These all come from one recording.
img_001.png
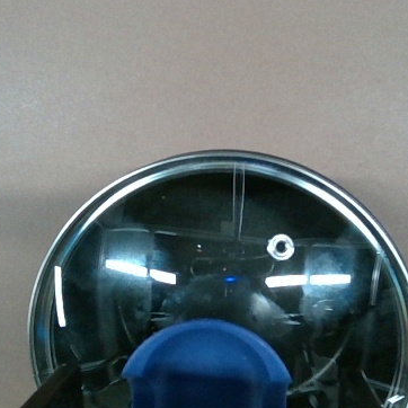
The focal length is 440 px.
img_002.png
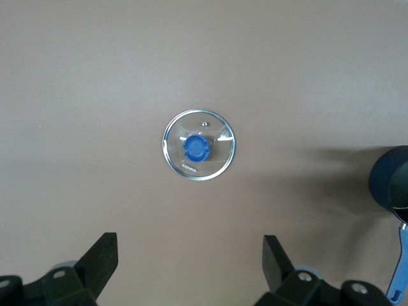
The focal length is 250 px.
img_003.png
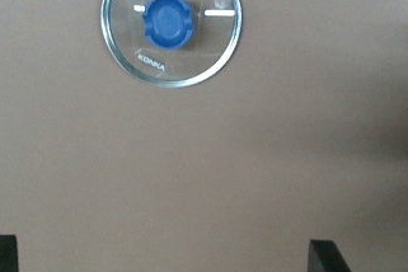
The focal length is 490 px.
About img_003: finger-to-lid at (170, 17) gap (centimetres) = 42
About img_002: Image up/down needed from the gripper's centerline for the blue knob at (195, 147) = up
